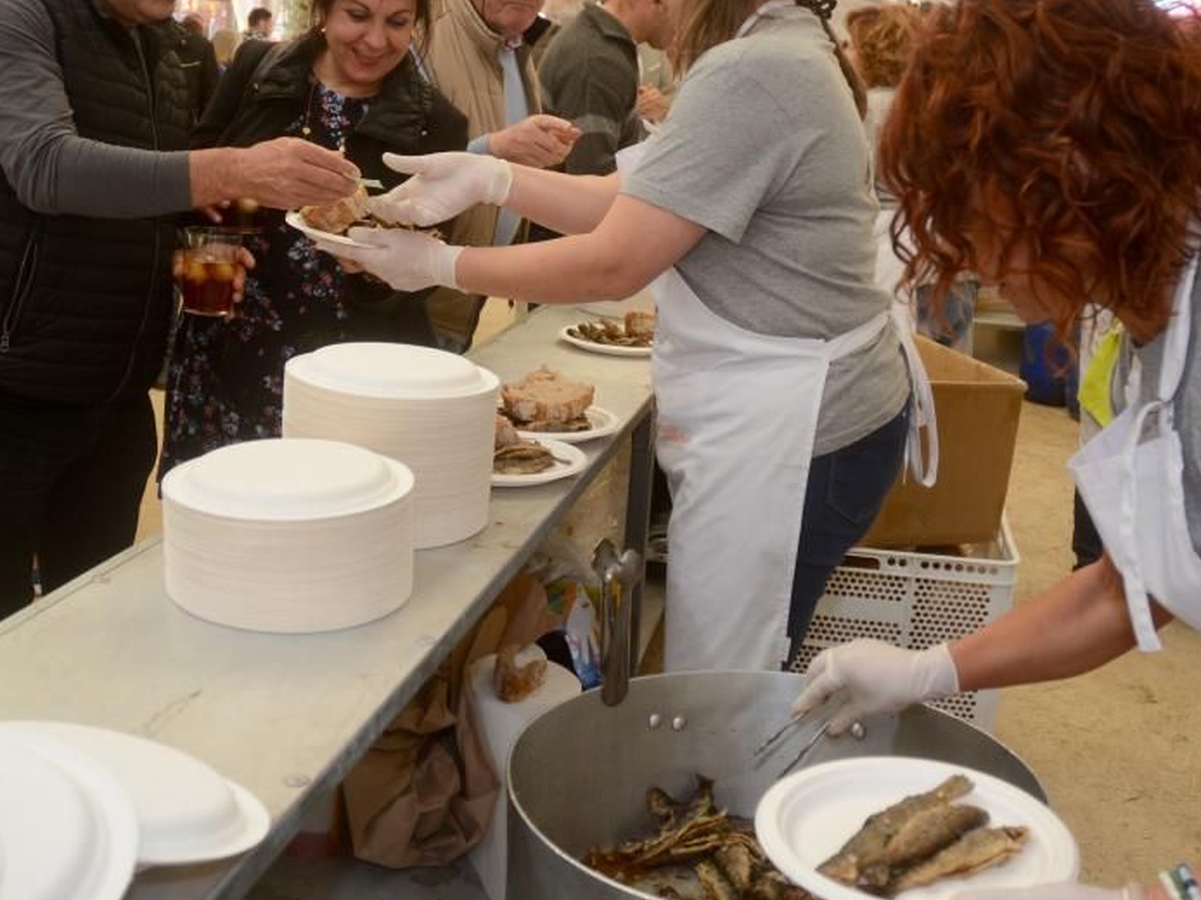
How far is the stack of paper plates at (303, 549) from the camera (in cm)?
135.0
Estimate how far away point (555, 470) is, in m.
2.081
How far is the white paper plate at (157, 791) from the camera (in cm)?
98.5
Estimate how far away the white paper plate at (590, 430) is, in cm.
236.9
